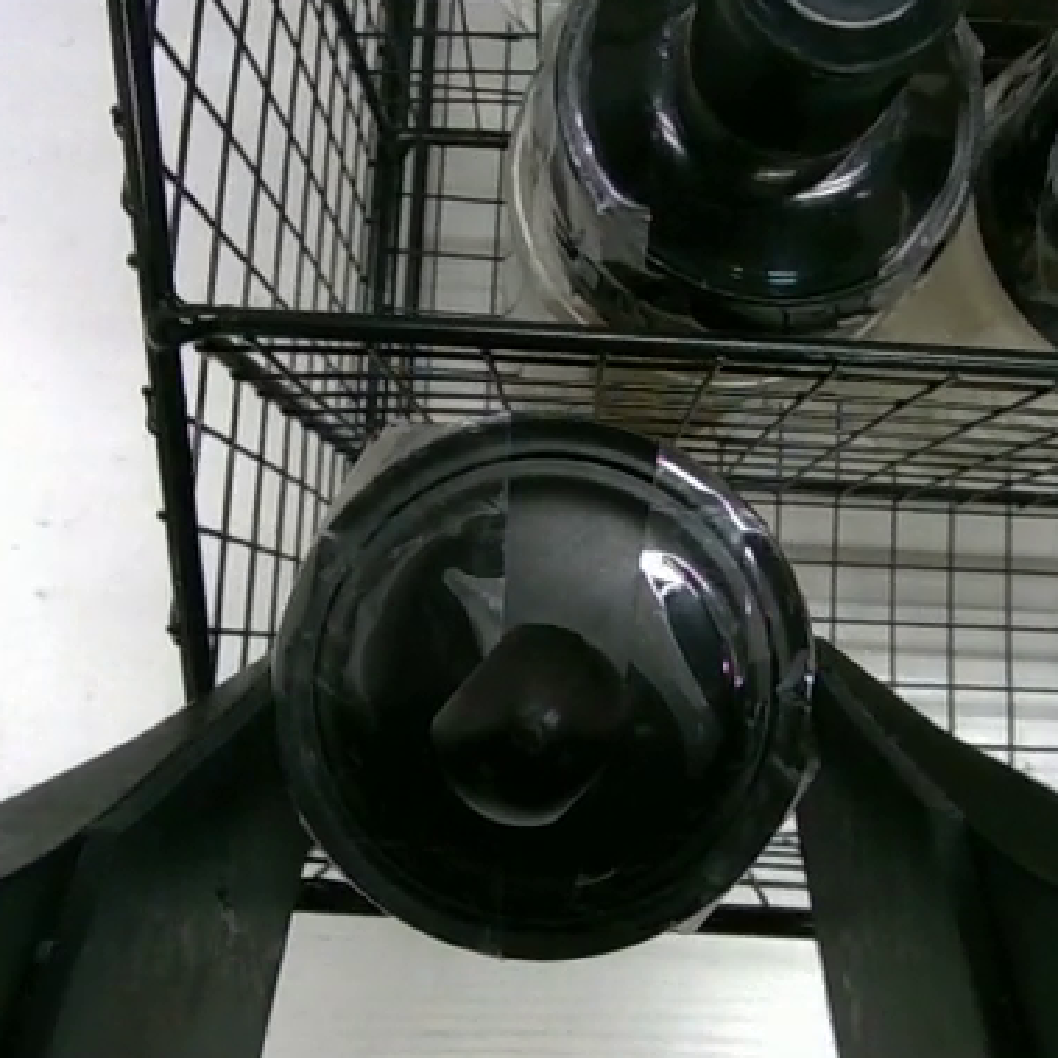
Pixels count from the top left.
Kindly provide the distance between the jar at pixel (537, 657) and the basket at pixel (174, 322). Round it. 0.06 meters
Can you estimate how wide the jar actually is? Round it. 0.06 meters
